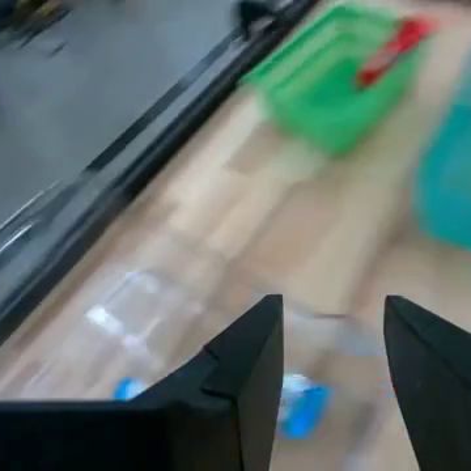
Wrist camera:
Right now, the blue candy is seventeen centimetres from the gripper tips.
